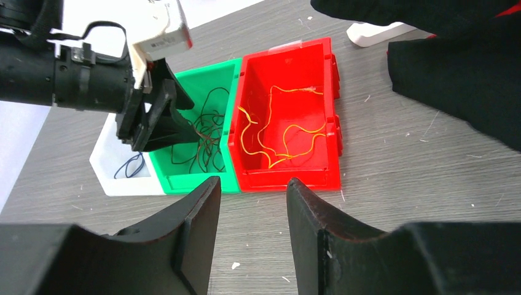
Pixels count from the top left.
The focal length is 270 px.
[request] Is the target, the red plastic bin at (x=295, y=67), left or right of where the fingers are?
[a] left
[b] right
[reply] [b] right
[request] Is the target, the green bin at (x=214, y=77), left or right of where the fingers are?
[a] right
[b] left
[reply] [b] left
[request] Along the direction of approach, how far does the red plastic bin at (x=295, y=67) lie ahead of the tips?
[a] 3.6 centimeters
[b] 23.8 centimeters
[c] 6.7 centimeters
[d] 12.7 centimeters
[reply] [b] 23.8 centimeters
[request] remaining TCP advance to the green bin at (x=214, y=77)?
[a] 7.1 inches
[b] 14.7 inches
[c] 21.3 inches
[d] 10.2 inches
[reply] [d] 10.2 inches
